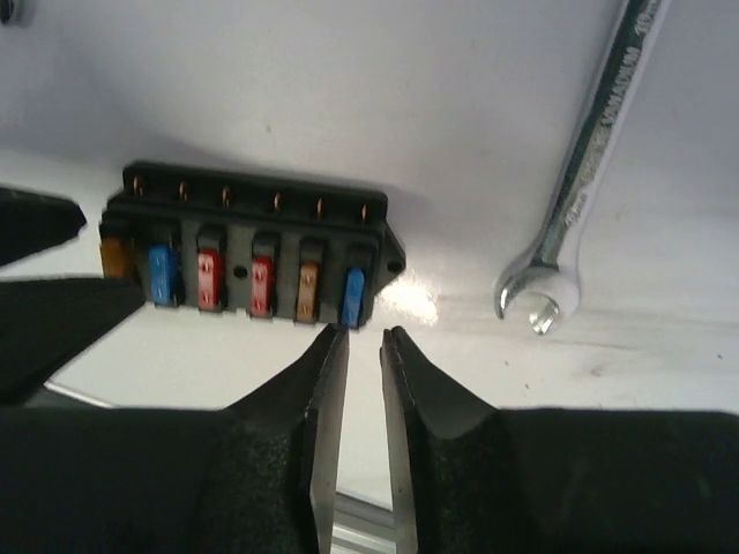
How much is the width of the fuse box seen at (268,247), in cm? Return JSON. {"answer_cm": 4.8}
